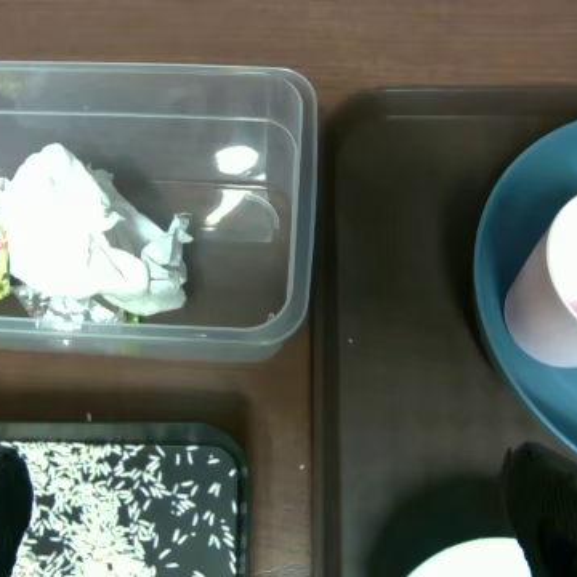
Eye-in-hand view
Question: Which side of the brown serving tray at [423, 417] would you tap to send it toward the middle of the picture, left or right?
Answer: right

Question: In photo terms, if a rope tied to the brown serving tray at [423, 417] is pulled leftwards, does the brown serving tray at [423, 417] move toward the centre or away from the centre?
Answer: toward the centre

